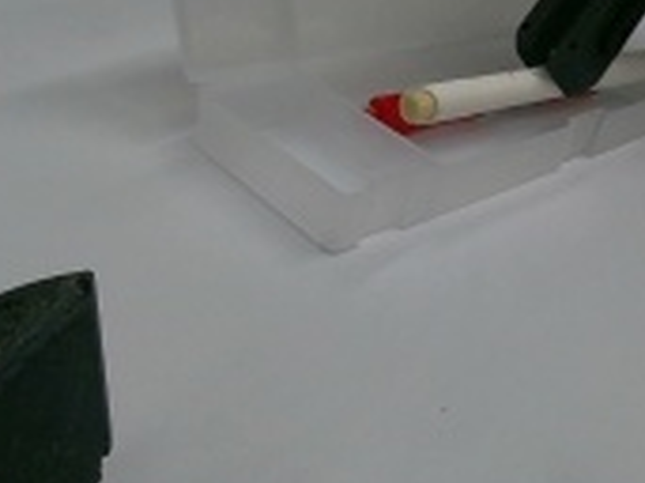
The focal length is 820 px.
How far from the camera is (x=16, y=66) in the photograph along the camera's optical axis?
0.306 m

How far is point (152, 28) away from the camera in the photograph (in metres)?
0.354

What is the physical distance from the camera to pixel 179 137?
0.920 ft

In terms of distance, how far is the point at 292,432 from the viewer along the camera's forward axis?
180 millimetres

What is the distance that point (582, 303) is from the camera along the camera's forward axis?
23.4 cm

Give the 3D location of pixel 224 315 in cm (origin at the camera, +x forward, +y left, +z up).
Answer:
(20.9, 2.4, -1.9)

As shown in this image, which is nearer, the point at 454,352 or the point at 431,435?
the point at 431,435

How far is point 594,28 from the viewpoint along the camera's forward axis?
29.2 centimetres

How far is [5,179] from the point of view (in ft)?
0.807

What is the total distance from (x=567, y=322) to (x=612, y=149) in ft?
0.414

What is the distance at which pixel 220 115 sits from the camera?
0.263 metres

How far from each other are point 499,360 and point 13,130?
0.169 metres

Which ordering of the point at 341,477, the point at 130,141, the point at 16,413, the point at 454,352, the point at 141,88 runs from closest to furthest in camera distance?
the point at 16,413 < the point at 341,477 < the point at 454,352 < the point at 130,141 < the point at 141,88

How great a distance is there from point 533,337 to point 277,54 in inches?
5.31

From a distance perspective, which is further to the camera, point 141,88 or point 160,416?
point 141,88

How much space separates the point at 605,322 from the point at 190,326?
11.6 centimetres

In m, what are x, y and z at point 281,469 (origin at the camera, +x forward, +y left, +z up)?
(0.171, 0.008, -0.048)
